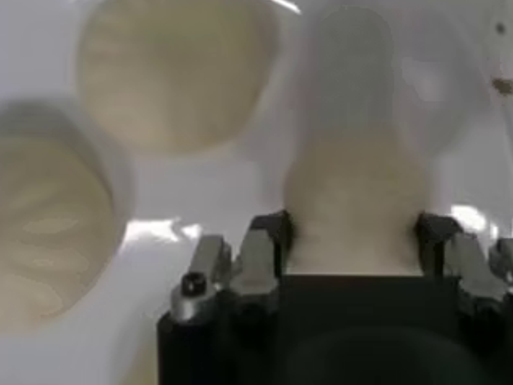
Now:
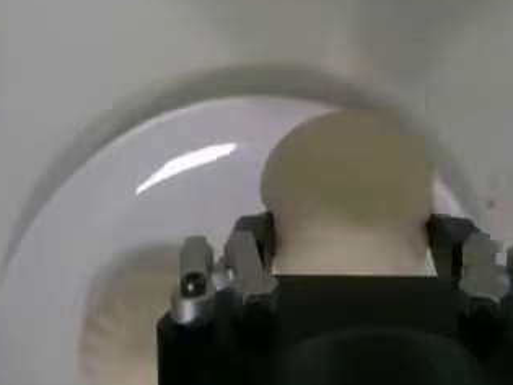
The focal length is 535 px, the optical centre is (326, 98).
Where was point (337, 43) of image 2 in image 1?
out of view
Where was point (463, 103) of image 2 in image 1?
out of view
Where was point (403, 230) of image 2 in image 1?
moved
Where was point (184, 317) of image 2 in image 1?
on the gripper
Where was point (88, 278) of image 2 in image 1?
out of view
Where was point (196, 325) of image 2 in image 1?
on the gripper
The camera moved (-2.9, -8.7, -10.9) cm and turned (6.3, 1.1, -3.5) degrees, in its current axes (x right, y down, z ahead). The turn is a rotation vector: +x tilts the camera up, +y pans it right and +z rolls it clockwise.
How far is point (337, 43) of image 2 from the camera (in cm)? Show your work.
Same point in image 1: out of view, so can't triangulate
Depth by eye ≈ 40.2 cm
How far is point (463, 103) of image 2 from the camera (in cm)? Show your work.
Same point in image 1: out of view, so can't triangulate
Depth by eye ≈ 41.4 cm
